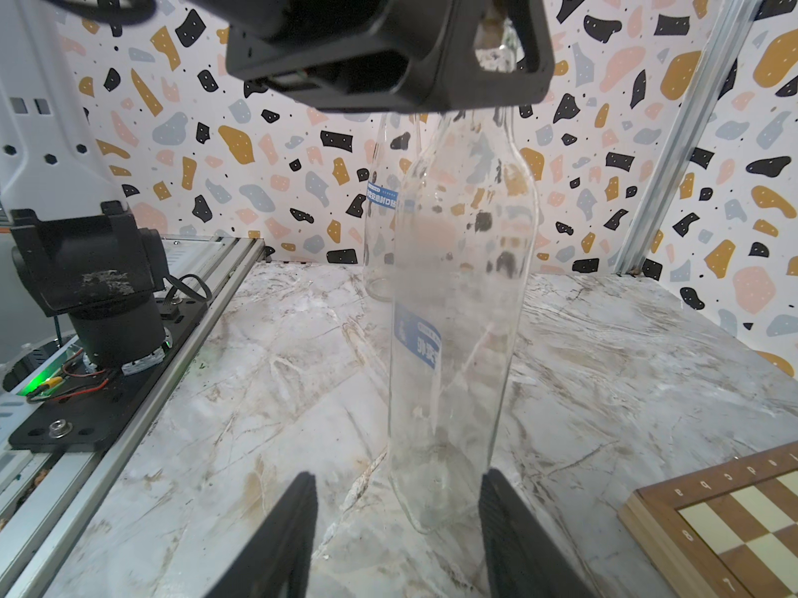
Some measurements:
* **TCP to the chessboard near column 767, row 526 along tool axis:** 75 millimeters.
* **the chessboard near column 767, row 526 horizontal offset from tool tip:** 244 millimeters to the right.
